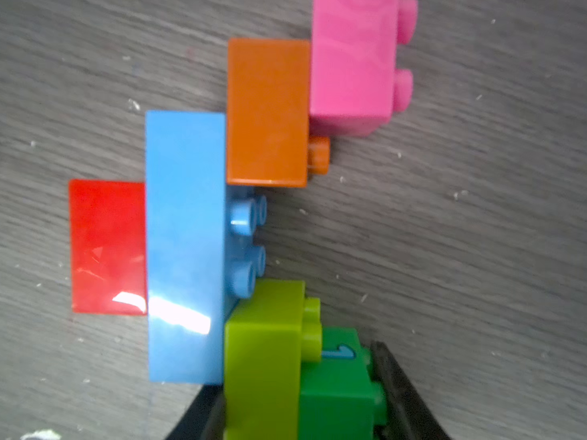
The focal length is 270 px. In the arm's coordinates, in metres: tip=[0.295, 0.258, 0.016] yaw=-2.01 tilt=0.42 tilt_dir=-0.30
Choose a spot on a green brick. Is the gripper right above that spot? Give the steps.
Green brick: at (341, 398)
Where the gripper would land: (318, 355)
Gap right in the image ≈ 0.006 m
Gap up in the image ≈ 0.010 m (measured parallel to the ground, though from here the point appears below the landing spot)
Image right, in the arm's axes = (cos(yaw), sin(yaw)) = (cos(-2.01), sin(-2.01)) = (-0.425, -0.905)
Image up, in the arm's axes = (-sin(yaw), cos(yaw)) = (0.905, -0.425)
Move = gap right × image right + gap up × image up = 0.006 × (-0.425, -0.905) + 0.010 × (0.905, -0.425) = (0.007, -0.010) m
Target = tip + move = (0.295, 0.258) + (0.007, -0.010) = (0.302, 0.248) m
Distance to move = √(0.007² + (-0.010)²) = 0.012 m
Lined up (within 0.02 m)? 0.012 < 0.02, so yes
